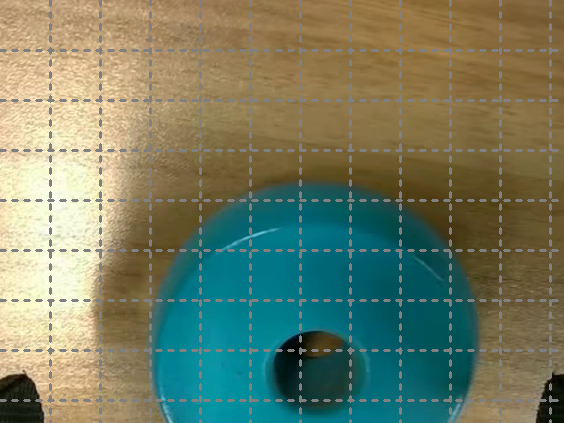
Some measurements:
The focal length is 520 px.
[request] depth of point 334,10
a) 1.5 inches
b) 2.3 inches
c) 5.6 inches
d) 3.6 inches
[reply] d
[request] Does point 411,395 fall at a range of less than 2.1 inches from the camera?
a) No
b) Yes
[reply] a
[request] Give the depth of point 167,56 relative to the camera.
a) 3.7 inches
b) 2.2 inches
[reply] a
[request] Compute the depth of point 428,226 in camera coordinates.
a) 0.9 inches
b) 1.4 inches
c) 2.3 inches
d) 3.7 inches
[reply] d
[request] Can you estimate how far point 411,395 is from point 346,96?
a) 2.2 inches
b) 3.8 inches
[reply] a
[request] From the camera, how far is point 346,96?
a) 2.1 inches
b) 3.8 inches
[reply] b
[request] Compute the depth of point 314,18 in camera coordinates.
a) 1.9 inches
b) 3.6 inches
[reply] b
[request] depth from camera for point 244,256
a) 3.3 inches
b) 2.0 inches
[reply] a
